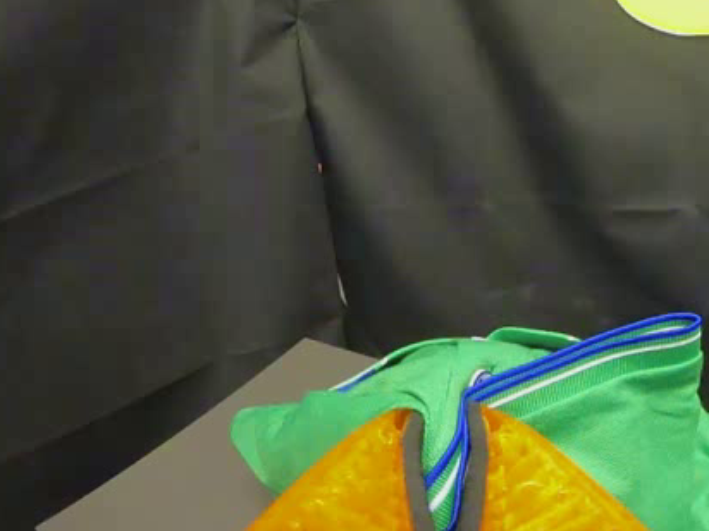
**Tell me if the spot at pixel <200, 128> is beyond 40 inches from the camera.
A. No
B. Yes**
A

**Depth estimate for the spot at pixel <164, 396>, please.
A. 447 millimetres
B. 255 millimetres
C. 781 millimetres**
C

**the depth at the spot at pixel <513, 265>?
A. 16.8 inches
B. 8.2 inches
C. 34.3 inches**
C

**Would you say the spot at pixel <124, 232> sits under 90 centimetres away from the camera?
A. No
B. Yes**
B

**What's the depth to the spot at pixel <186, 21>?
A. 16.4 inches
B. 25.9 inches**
B

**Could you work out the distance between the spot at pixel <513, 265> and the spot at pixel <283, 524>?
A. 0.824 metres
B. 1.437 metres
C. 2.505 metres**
A

